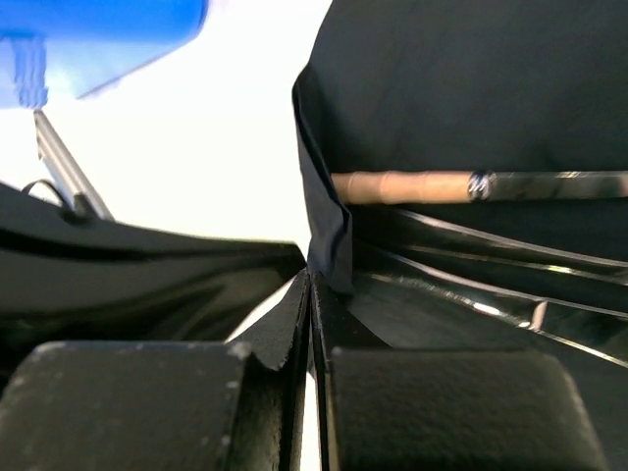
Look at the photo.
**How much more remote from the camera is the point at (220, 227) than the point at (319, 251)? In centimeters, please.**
about 8.7 cm

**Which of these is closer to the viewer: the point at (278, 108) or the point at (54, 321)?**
the point at (54, 321)

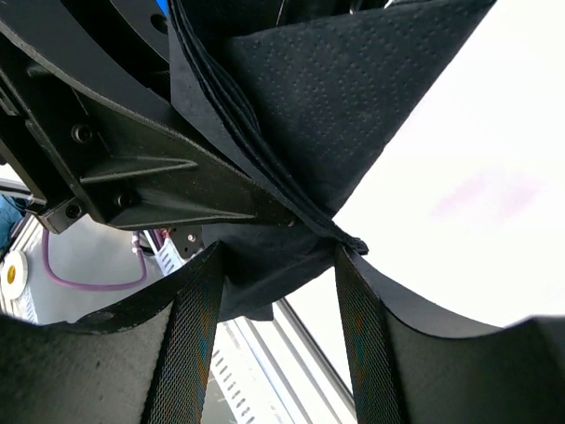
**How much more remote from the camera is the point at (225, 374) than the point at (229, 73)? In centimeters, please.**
about 34.9 cm

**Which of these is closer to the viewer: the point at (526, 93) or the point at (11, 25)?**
the point at (11, 25)

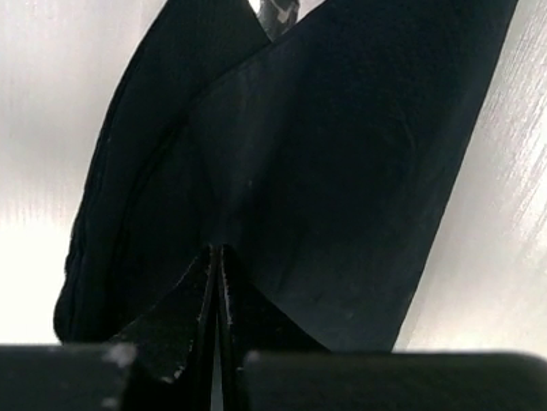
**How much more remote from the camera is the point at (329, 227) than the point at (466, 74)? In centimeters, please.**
about 2.0 cm

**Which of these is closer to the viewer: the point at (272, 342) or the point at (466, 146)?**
the point at (272, 342)

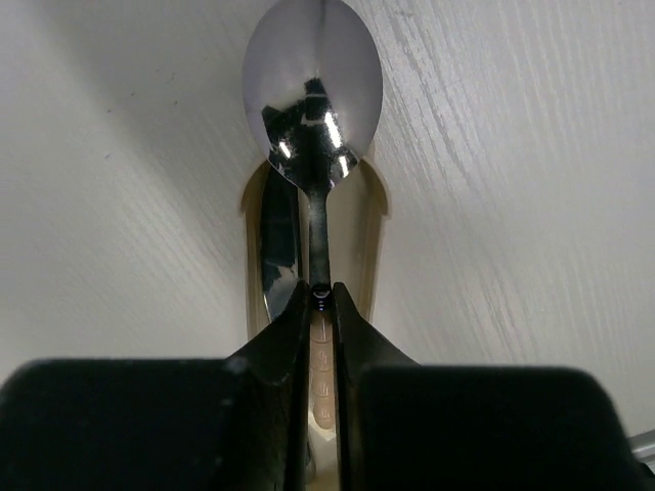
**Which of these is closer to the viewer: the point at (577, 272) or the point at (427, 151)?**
the point at (427, 151)

